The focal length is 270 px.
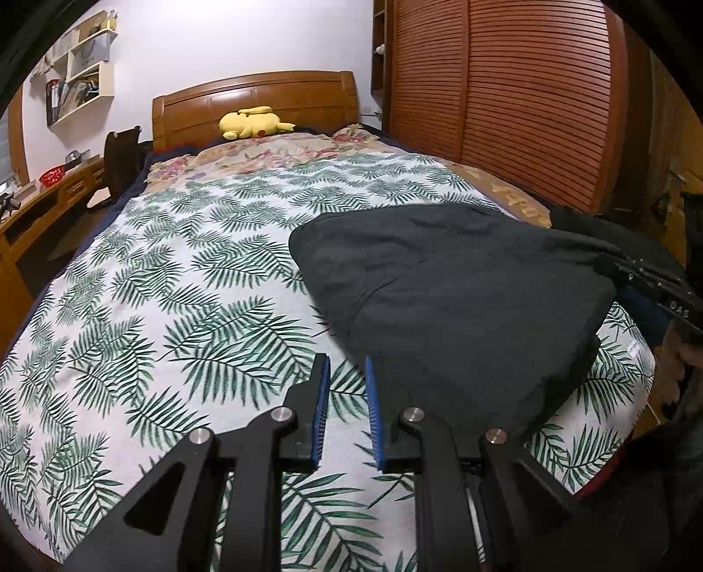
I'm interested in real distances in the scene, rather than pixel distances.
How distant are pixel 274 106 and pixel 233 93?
31.5 centimetres

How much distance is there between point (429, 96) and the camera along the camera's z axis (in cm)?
107.3

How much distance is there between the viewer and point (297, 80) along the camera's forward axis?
1431 millimetres

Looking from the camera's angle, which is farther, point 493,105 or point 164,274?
point 493,105

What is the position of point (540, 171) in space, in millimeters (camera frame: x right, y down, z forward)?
(651, -411, 680)

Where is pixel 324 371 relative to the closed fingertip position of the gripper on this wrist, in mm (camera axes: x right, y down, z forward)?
(-10, -2, -21)

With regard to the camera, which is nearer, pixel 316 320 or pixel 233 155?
pixel 316 320

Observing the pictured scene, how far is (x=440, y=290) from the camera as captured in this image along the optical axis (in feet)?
0.684

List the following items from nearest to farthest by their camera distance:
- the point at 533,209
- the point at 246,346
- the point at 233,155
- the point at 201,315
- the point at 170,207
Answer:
the point at 246,346 < the point at 201,315 < the point at 533,209 < the point at 170,207 < the point at 233,155

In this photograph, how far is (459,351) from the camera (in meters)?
0.166

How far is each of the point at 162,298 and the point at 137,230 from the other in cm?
38.8

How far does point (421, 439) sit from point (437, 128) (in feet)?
4.620

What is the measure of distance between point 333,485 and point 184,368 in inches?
8.37

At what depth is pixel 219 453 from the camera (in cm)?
6.4

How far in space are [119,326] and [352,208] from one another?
542 millimetres

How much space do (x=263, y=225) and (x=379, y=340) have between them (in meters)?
0.450

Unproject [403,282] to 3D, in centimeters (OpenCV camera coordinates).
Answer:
(4.6, -0.9, 22.6)

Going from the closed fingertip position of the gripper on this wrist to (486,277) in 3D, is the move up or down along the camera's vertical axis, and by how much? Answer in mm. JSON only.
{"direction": "up", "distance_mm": 48}

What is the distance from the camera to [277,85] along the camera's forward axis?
4.596ft

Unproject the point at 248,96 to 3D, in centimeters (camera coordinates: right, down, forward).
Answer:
(-66.8, -131.5, 136.6)

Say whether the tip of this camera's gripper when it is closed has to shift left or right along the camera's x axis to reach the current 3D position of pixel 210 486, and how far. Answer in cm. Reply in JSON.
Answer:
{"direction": "left", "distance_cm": 3.8}

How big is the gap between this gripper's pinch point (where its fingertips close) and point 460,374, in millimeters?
77

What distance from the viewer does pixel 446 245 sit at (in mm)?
247

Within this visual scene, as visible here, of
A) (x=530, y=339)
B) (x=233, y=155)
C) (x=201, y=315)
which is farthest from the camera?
(x=233, y=155)

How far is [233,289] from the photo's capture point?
38.3 cm

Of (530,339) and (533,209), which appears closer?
(530,339)

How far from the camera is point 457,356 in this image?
0.164 m
